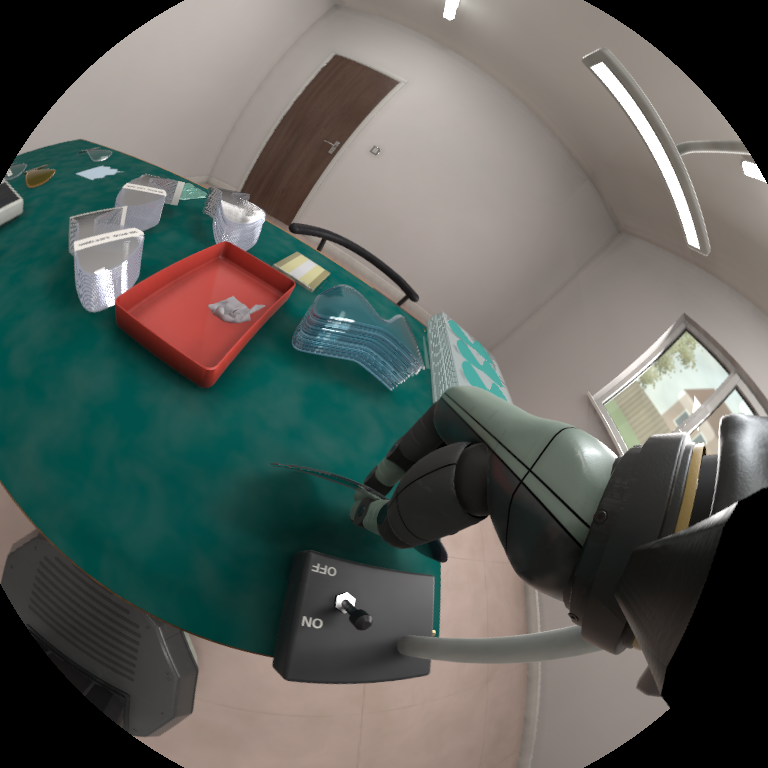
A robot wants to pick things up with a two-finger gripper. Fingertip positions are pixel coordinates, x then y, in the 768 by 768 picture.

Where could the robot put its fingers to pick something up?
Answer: [[142, 369], [162, 334]]

